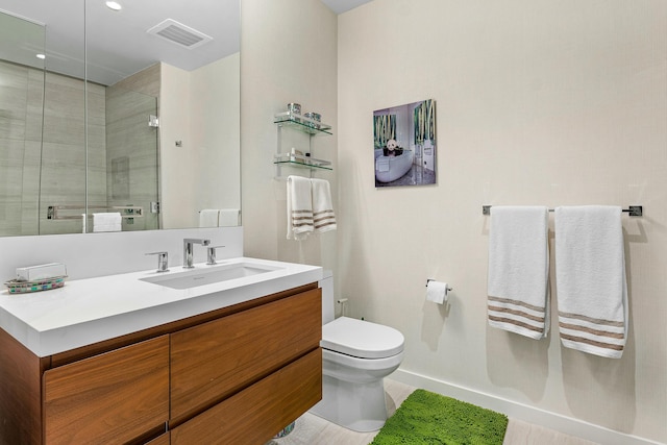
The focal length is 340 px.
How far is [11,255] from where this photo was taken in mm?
1061

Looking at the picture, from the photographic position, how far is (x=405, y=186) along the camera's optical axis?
218 cm

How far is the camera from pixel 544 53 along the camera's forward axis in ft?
5.68

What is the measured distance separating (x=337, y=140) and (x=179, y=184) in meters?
1.26

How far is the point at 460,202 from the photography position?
6.51 ft

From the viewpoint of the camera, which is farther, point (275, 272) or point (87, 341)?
point (275, 272)

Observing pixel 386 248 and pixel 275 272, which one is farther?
pixel 386 248

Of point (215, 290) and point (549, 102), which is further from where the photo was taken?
point (549, 102)

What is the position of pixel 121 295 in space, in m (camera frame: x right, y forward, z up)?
(-0.61, 0.97, -0.21)

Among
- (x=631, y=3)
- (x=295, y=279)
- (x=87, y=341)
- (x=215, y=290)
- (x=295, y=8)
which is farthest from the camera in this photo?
(x=295, y=8)

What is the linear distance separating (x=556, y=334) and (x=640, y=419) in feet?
1.52

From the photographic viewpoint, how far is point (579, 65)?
1648 millimetres

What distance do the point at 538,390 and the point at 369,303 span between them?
1.06 m

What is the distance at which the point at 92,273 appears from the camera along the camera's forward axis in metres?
1.24

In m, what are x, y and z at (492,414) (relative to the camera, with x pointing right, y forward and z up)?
(0.87, 1.84, -1.05)

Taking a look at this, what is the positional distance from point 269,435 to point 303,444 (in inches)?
21.8

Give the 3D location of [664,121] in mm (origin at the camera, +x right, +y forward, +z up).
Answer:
(1450, 1480, 443)

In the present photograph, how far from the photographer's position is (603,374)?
5.28ft

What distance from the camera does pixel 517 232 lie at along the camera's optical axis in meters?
1.73

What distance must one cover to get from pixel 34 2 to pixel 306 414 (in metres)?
2.13

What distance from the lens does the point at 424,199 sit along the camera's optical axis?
2111 mm

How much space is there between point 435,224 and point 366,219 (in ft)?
1.61

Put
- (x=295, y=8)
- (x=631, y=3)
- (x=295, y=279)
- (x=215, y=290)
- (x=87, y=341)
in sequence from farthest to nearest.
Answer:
1. (x=295, y=8)
2. (x=631, y=3)
3. (x=295, y=279)
4. (x=215, y=290)
5. (x=87, y=341)
